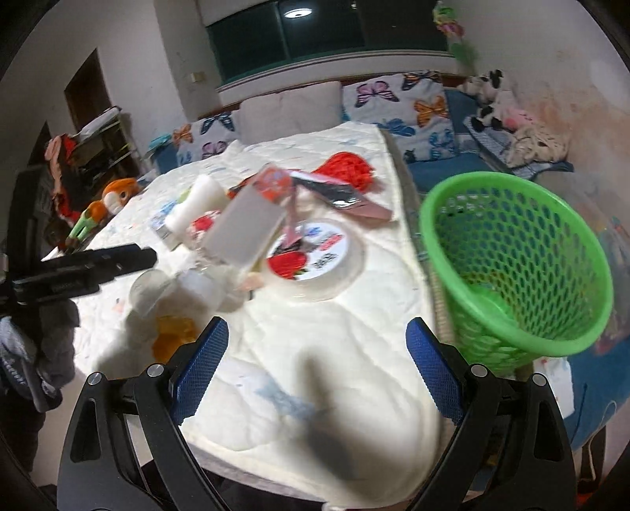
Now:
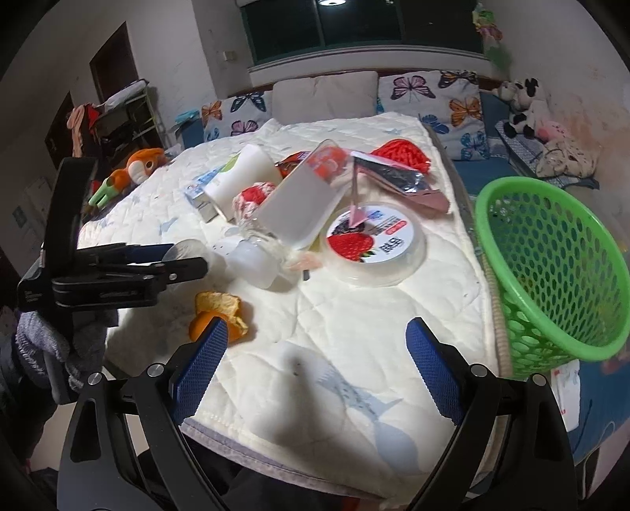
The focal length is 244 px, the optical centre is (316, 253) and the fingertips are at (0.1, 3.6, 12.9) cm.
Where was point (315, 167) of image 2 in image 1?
[260, 190]
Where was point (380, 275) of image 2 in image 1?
[317, 290]
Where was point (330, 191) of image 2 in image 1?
[277, 211]
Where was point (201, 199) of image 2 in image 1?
[164, 230]
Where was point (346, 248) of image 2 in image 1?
[283, 267]
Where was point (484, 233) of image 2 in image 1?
[427, 236]
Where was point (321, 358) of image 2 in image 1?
[261, 371]
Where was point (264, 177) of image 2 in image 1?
[215, 206]
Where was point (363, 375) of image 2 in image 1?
[297, 385]
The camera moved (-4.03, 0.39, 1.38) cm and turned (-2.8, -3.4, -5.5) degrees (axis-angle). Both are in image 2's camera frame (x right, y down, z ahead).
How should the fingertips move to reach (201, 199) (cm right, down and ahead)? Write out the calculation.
Same point in image 1: (164, 230)
Lens distortion: too large to triangulate
Depth by eye ≈ 28.2 cm
Right of the camera ≈ -14.8 cm
Down from the camera ≈ -7.0 cm
From the fingertips = (right, down, depth) - fingertips = (-14.8, -7.0, 28.2) - (0.1, 3.6, 12.9) = (-14.9, -10.6, 15.3) cm
Would the fingertips close on that exact spot? no
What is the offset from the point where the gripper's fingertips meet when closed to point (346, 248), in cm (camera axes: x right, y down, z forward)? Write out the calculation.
Same point in image 1: (283, 267)
Lens distortion: small
Without the rotation = (283, 267) rotated by (2.8, 3.4, 5.5) degrees = (297, 253)
Parallax in x = 297 - 346 = -49 px
Pixels from centre = 297 - 316 = -19 px
Depth = (focal length × move right - pixels from centre × move ahead) / parallax = (244 × (-4.03) - (-19) × 1.38) / (-49) = (-983.32 - (-26.22)) / (-49) = -957.1 / (-49) = 19.5 cm
Right of the camera = (x - centre x) × depth / focal length = (346 - 316) × 19.5 / 244 = 2.4 cm
Down from the camera = (y - centre y) × depth / focal length = (248 - 253) × 19.5 / 244 = -0.4 cm
From the fingertips = (right, down, depth) - fingertips = (2.4, -0.4, 19.5) - (0.1, 3.6, 12.9) = (2.3, -4.0, 6.6) cm
Would the fingertips close on that exact spot? no
